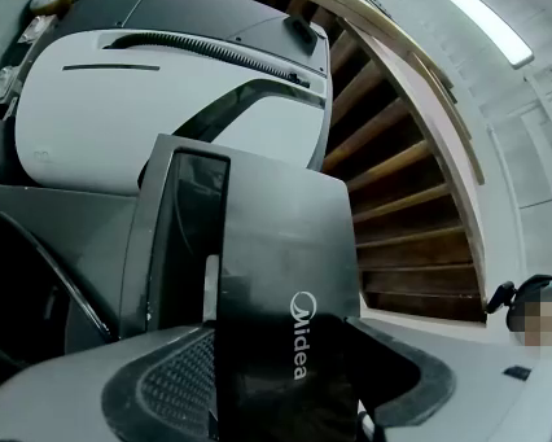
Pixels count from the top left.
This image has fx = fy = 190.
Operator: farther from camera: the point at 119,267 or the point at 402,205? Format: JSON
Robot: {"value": "point at 402,205"}
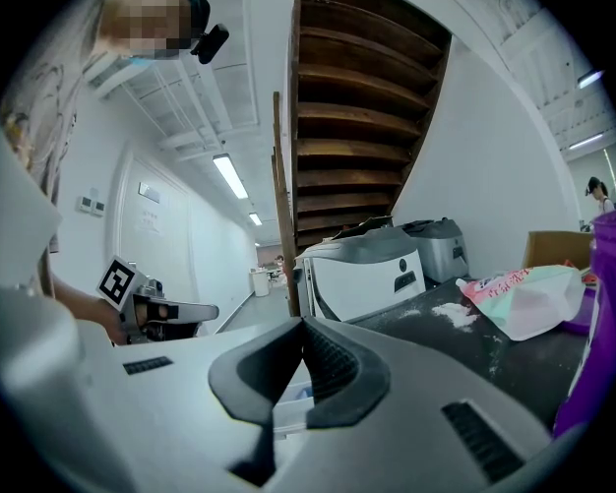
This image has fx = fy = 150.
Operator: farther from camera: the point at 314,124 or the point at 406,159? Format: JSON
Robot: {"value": "point at 406,159"}
